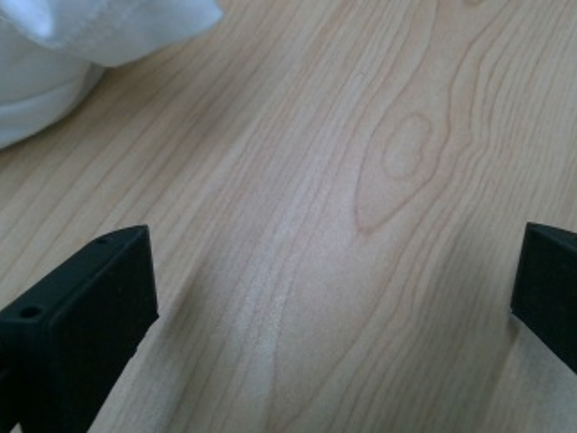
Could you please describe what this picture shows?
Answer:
A light wood-grain surface is seen between two dark gripper fingers, with part of a white, cloth-like item in the top left corner.
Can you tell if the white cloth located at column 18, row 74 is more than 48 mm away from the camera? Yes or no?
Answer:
Yes
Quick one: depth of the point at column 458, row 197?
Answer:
The depth of the point at column 458, row 197 is 115 mm.
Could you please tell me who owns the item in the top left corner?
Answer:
I'm sorry, but the photo doesn't show who owns it.
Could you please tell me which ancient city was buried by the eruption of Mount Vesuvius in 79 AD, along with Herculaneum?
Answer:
Pompeii was buried along with Herculaneum in that eruption.
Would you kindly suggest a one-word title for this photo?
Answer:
Tabletop
